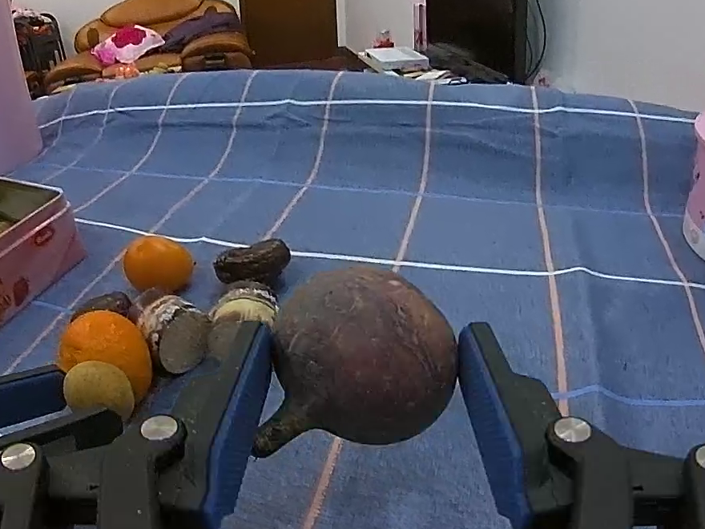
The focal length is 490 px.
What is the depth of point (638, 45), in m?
1.13
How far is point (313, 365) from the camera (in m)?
0.10
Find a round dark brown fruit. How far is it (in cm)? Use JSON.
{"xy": [366, 353], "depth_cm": 10.3}
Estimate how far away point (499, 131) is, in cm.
37.9
